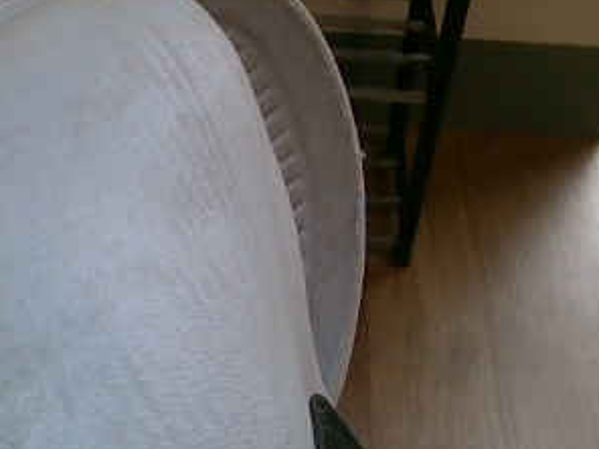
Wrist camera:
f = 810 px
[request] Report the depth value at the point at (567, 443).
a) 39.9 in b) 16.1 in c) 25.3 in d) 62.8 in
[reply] c
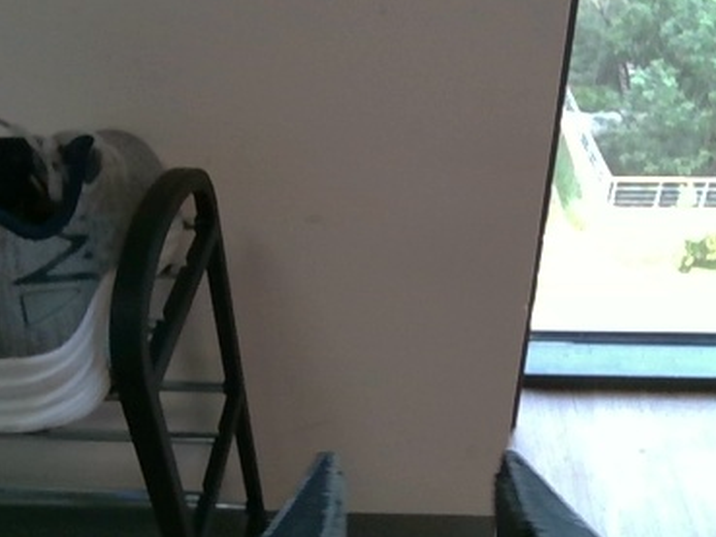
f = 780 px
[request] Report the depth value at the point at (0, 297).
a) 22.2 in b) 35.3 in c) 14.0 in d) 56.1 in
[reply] c
